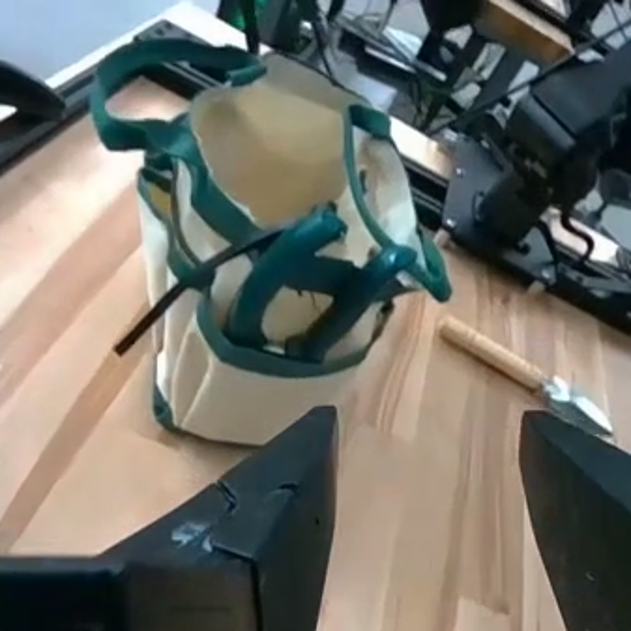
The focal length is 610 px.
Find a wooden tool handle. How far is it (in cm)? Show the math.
Location: (459, 334)
Edge pixels: (442, 324), (543, 383)
Size in the image = sqrt((543 - 442)**2 + (383 - 324)**2) = 117 px
Physical size ~ 9.5 cm
Depth = focal length * physical size / size in the image = 610 * 9.5 / 117 = 49.5 cm
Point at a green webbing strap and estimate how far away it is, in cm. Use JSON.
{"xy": [126, 133], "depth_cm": 22.9}
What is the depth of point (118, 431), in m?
0.32
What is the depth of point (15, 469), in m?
0.29
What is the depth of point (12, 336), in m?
0.33
